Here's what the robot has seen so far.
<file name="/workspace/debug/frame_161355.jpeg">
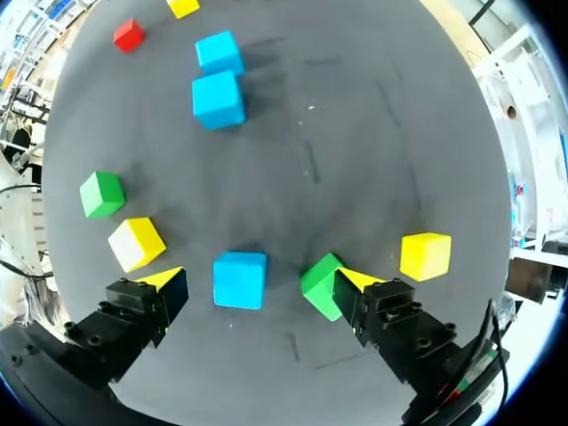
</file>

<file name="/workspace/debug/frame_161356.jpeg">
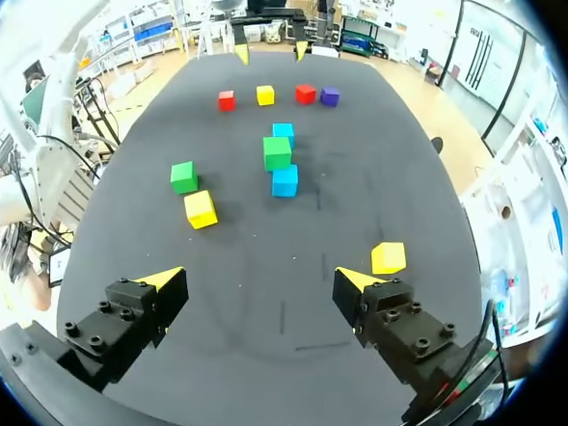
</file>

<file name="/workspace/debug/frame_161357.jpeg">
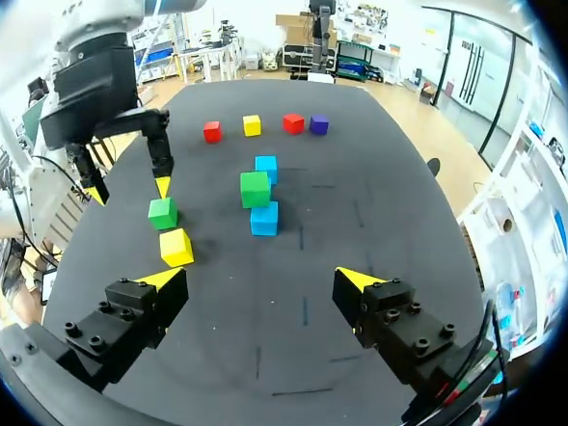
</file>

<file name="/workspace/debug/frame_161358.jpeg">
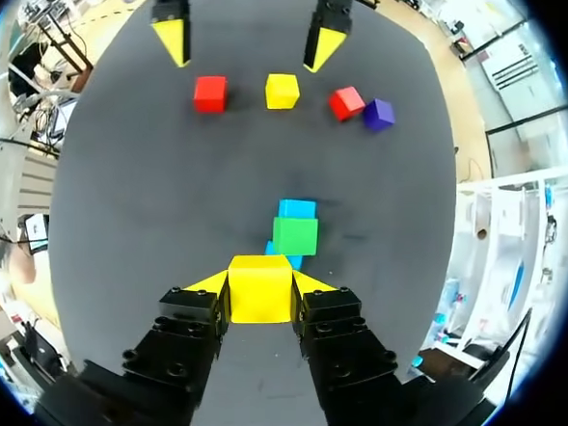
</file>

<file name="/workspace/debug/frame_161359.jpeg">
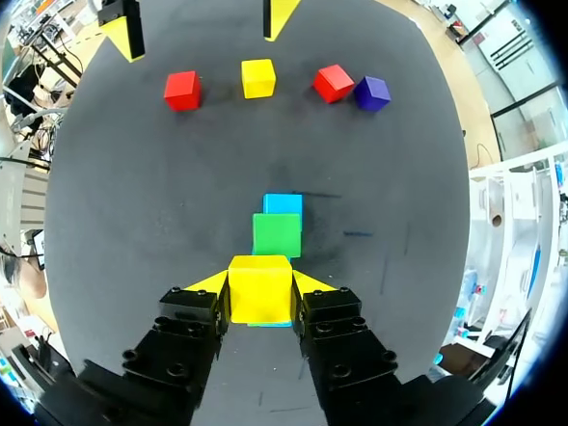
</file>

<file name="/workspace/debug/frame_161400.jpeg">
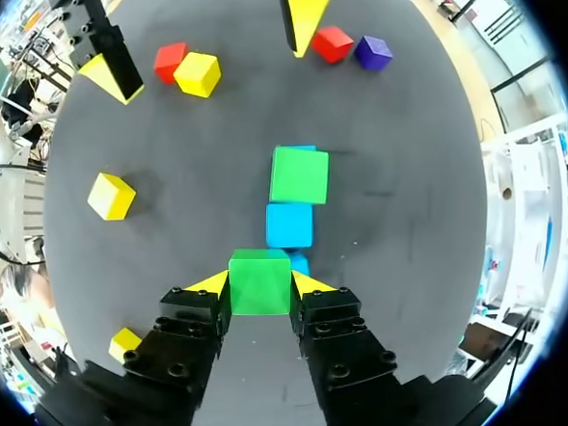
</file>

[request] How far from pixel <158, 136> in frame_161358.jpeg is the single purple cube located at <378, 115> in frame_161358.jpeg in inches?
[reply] 10.4 in
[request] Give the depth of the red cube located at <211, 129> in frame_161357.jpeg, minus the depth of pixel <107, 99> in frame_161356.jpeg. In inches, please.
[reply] -56.7 in
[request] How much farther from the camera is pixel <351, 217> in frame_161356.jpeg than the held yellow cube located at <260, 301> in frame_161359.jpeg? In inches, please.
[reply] 6.4 in
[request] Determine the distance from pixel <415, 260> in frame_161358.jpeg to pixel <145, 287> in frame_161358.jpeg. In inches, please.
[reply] 14.7 in
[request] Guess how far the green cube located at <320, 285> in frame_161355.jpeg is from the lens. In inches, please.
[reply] 4.5 in
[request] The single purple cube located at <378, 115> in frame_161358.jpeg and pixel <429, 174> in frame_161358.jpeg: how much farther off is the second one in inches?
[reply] 2.4 in
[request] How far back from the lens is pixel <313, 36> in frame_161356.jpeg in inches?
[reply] 92.5 in
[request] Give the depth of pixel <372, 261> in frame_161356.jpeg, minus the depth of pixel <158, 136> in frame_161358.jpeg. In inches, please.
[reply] 1.7 in
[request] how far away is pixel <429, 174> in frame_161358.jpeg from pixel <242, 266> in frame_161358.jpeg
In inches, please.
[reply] 13.2 in
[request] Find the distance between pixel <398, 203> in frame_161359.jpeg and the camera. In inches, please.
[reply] 8.5 in
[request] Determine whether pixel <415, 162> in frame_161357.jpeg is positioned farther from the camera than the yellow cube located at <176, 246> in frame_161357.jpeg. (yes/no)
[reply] yes
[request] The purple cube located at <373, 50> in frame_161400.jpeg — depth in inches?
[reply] 5.9 in
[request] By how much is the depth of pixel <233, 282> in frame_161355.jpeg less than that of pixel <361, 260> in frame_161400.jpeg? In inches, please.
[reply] 2.5 in
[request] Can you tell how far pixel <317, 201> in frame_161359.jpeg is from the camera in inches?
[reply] 7.8 in
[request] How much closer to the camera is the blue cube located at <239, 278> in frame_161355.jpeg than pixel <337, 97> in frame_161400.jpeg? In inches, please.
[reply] 2.4 in
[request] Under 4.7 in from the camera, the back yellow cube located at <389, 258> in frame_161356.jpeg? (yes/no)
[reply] no
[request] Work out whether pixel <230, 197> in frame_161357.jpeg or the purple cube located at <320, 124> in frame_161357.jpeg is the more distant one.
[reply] the purple cube located at <320, 124> in frame_161357.jpeg
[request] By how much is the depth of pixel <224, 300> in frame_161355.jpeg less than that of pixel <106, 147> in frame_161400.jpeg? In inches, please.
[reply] 1.1 in
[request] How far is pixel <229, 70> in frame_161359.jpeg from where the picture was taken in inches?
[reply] 7.3 in
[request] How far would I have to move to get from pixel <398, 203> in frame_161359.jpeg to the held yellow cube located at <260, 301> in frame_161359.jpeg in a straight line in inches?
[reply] 7.9 in
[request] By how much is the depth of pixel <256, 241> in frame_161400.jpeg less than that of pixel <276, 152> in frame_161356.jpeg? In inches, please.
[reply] 2.2 in
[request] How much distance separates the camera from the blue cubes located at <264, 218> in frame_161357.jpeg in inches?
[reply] 8.9 in
